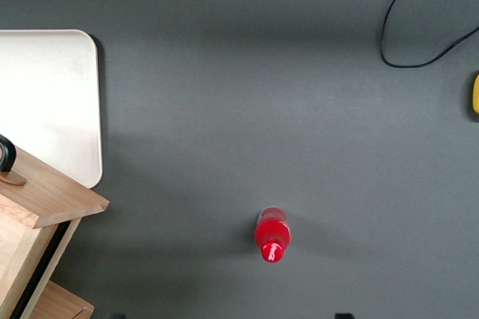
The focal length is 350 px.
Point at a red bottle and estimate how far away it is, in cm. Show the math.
Pixel: (272, 231)
Endpoints: (254, 234), (290, 234)
Apparent size = 290 - 254 = 36 px
Real size ≈ 5.0 cm
Depth = focal length · real size / apparent size = 350 · 5.0 / 36 = 48.6 cm
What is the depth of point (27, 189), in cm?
36.3
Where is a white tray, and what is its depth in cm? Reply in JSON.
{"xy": [26, 82], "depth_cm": 60.6}
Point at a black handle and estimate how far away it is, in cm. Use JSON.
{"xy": [8, 149], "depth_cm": 35.7}
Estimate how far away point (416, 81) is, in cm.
57.0
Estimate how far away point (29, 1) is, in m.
0.584
